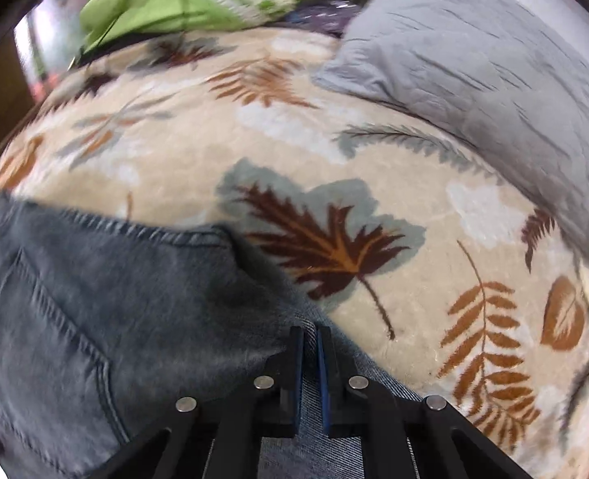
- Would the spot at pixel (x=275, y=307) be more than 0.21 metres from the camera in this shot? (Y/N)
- N
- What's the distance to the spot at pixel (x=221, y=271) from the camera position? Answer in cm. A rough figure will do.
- The spot at pixel (x=221, y=271) has a depth from the camera of 13 centimetres.
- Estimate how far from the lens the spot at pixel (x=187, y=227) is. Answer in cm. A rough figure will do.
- The spot at pixel (x=187, y=227) has a depth from the camera of 15 centimetres.
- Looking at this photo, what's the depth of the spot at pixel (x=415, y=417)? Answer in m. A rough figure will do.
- The z-distance from the camera to the spot at pixel (x=415, y=417) is 0.06 metres.
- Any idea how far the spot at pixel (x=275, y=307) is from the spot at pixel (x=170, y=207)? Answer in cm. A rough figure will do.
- The actual distance between the spot at pixel (x=275, y=307) and the spot at pixel (x=170, y=207) is close to 10 centimetres.
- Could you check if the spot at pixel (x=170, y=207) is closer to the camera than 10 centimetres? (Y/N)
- N
